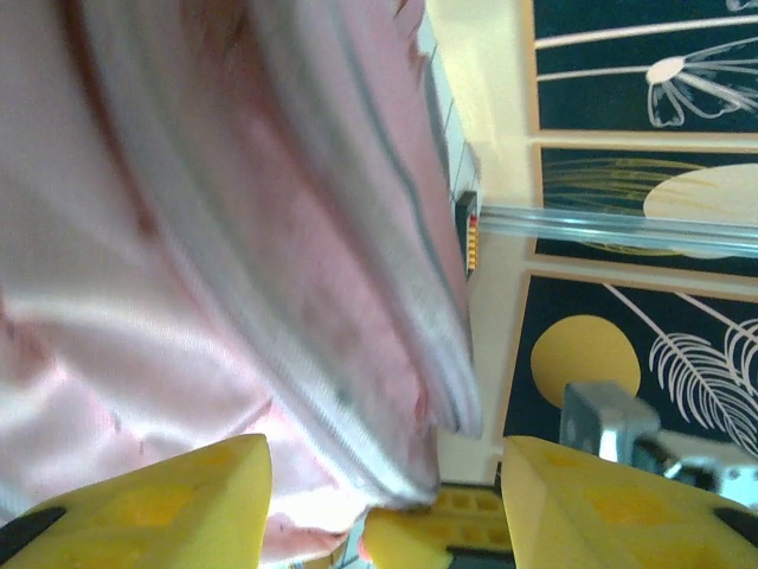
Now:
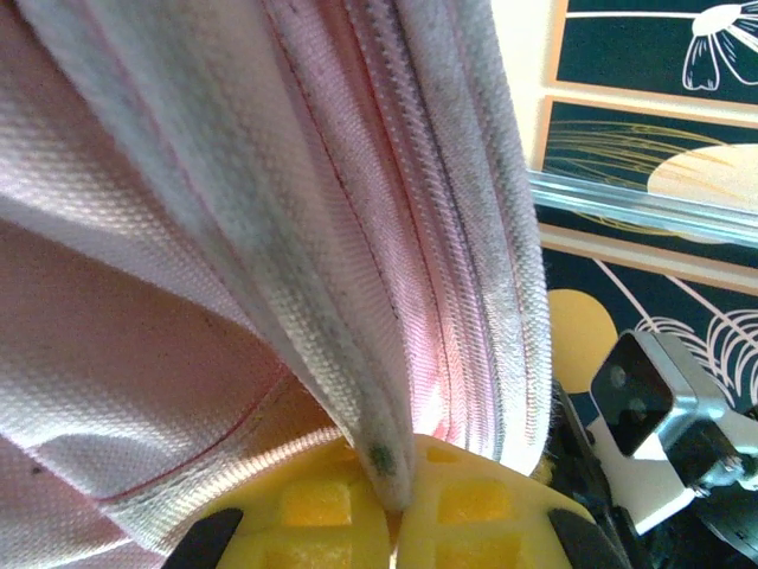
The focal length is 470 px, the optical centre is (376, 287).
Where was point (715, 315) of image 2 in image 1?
[730, 327]
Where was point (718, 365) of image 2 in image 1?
[739, 375]
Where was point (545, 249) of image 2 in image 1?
[556, 279]
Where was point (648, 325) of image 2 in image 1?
[664, 342]
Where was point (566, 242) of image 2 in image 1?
[575, 271]
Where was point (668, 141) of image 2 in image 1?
[652, 170]
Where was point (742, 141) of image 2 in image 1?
[719, 164]
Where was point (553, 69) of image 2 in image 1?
[535, 121]
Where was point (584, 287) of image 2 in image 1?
[598, 312]
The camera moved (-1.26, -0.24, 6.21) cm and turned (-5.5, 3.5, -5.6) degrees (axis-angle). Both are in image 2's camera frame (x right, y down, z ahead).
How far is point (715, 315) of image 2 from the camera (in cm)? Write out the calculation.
In image 1: (730, 327)
Lens distortion: small
Corrected for the turn = (730, 327) rotated by (5.5, -3.5, 5.6) degrees = (682, 312)
Parallax in x = 682 - 715 = -33 px
Pixels from centre = 682 - 376 = 306 px
Depth = (focal length * move right - pixels from centre * move ahead) / parallax = (470 * (-1.26) - 306 * 6.21) / (-33) = (-592.2 - 1900.26) / (-33) = -2492.46 / (-33) = 75.5 cm
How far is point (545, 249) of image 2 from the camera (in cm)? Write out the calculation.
In image 1: (556, 279)
Lens distortion: small
Corrected for the turn = (556, 279) rotated by (5.5, -3.5, 5.6) degrees = (527, 250)
Parallax in x = 527 - 545 = -18 px
Pixels from centre = 527 - 376 = 151 px
Depth = (focal length * move right - pixels from centre * move ahead) / parallax = (470 * (-1.26) - 151 * 6.21) / (-18) = (-592.2 - 937.71) / (-18) = -1529.91 / (-18) = 85.0 cm
